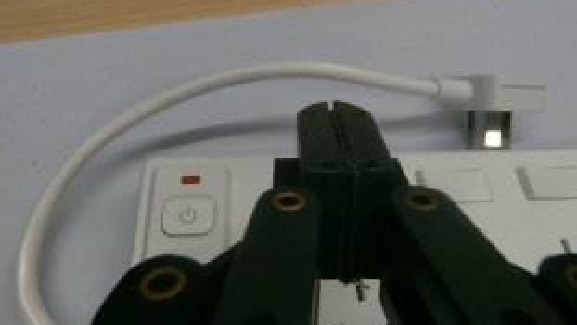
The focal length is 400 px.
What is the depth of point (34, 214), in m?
0.148
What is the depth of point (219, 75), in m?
0.164
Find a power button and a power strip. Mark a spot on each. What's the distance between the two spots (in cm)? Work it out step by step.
Power button: pixel (190, 210), depth ≈ 14.3 cm
Power strip: pixel (553, 201), depth ≈ 16.1 cm
Difference across the image ≈ 14.2 cm
Depth difference = 16.1 - 14.3 = 1.8 cm
Total distance = √(difference across the image² + depth difference²) = √(14.2² + 1.8²) = 14.3 cm
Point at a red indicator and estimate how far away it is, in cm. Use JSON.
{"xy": [190, 179], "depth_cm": 14.9}
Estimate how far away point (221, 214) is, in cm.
14.4
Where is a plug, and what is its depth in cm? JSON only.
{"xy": [507, 95], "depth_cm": 17.7}
